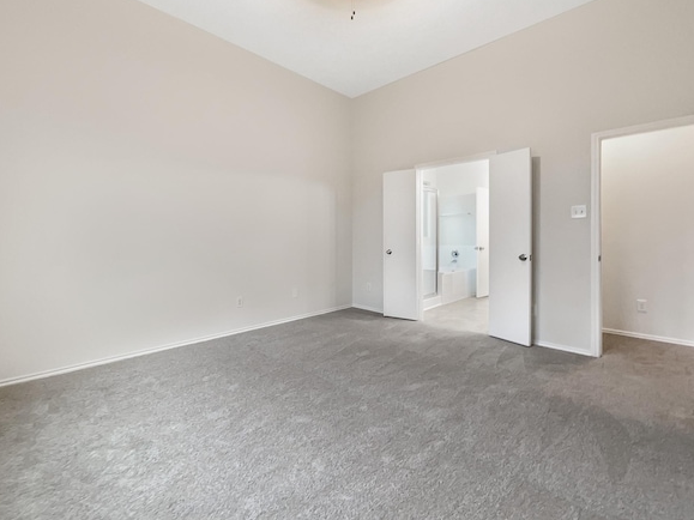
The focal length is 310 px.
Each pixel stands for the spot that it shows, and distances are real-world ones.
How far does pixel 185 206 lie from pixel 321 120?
2.38m

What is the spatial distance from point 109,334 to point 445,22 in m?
4.37

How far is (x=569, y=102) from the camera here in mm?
3014

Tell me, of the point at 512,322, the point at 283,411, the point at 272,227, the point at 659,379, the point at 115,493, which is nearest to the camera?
the point at 115,493

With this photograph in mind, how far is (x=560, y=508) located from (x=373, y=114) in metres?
4.67

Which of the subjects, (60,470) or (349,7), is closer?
(60,470)

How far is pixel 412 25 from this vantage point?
3.16 m

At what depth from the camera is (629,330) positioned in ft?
12.0

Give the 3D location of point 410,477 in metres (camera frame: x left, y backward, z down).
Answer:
(-0.29, -1.47, 0.99)

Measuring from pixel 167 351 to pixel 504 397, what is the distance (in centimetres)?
296

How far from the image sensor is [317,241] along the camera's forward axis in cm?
450

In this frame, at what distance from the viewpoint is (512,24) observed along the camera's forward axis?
3163 millimetres

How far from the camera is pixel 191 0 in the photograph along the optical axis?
2.82 metres

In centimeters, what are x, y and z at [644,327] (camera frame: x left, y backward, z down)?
(-328, -356, 74)

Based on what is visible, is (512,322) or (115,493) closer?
(115,493)

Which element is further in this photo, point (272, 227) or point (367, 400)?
point (272, 227)

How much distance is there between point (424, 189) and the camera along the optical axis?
5.62 meters

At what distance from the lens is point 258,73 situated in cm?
374

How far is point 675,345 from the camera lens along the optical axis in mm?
3280

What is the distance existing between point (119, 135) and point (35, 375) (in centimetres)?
210

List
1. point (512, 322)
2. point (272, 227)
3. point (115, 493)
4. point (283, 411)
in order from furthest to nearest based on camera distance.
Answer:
point (272, 227)
point (512, 322)
point (283, 411)
point (115, 493)

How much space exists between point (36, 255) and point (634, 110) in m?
5.08

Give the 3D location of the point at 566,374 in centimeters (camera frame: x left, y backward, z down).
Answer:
(-176, -258, 91)
